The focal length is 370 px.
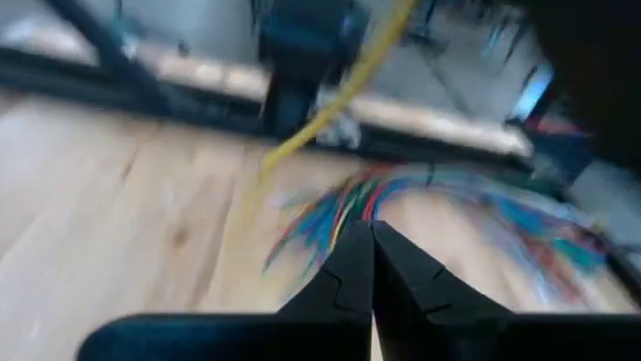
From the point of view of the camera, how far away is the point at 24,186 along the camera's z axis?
0.292 meters

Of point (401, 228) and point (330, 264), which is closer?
point (330, 264)

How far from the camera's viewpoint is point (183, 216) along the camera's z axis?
30.6 cm

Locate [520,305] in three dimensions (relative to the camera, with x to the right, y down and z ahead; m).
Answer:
(0.175, 0.109, 0.319)

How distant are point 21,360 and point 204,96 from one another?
0.974 feet

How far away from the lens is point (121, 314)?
0.233 metres

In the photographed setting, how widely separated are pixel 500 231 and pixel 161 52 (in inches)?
19.45

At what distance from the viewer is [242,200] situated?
1.108ft

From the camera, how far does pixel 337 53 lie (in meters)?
0.355

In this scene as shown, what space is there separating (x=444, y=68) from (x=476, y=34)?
1.487m

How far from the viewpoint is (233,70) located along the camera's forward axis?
1.761 feet

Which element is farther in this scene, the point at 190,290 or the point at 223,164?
the point at 223,164

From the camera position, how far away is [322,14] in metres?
0.343

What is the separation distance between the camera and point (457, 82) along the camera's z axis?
3217mm

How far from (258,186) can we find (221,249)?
8.4 cm

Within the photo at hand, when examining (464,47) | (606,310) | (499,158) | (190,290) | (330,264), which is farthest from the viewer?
(464,47)

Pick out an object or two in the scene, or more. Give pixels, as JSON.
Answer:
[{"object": "yellow cord", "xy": [360, 77]}]

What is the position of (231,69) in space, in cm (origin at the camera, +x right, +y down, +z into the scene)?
(-12.8, -15.9, 53.9)
